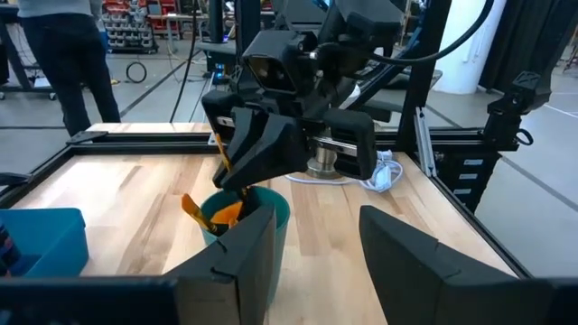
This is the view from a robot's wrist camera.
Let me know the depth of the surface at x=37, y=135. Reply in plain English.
The depth is 252.6 cm.
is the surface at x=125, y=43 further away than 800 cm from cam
no
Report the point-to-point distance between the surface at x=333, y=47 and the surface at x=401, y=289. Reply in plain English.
Looks like 24.5 cm.
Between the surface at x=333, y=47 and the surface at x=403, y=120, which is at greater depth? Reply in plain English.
Probably the surface at x=403, y=120.
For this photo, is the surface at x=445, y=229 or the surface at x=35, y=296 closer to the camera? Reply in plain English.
The surface at x=35, y=296 is the nearer one.
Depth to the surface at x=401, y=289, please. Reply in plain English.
I'd say 7.5 cm.
